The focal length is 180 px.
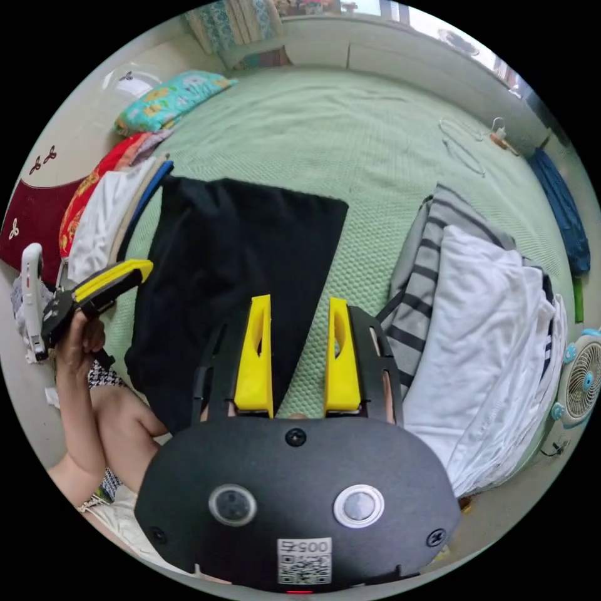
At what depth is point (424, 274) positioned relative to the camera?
0.482 feet

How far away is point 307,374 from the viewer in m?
0.186

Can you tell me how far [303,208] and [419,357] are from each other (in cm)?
21.0

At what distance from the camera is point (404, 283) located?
0.164 metres

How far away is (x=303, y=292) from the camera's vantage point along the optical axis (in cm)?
19.0

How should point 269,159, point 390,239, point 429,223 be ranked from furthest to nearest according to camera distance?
point 269,159 > point 390,239 > point 429,223

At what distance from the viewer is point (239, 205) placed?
0.691 ft

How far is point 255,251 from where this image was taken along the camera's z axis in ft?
0.660

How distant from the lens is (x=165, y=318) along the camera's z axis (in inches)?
7.79

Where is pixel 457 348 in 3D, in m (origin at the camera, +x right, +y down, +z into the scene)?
(0.140, 0.039, 0.118)

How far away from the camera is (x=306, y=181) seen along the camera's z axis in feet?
0.691

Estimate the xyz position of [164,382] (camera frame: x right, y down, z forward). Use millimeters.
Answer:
(-205, 115, 195)

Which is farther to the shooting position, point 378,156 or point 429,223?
point 378,156

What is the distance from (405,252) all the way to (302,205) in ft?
0.452

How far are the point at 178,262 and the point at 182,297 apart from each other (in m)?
0.050

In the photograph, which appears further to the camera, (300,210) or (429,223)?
(300,210)

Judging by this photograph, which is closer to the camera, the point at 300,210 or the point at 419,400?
the point at 419,400

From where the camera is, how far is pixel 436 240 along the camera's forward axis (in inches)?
5.82

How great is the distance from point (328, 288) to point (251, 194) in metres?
0.168

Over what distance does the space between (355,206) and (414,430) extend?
0.866ft

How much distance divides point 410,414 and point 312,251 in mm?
198

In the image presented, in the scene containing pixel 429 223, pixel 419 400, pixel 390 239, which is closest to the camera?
pixel 419 400

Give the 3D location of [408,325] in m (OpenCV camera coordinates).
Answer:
(0.099, 0.020, 0.146)
